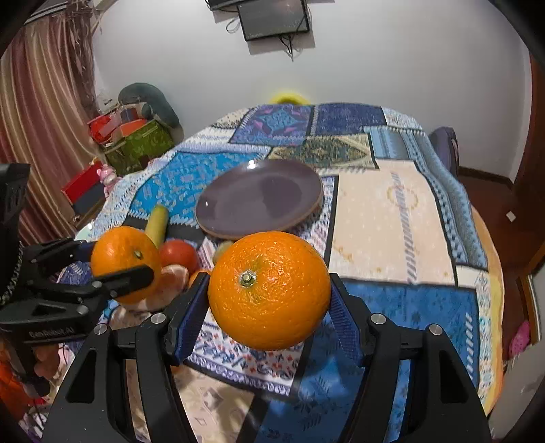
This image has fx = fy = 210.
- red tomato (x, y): x=178, y=253
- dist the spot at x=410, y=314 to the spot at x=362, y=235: 12 cm
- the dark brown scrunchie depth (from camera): dark brown scrunchie not found
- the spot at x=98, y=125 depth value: 117 cm
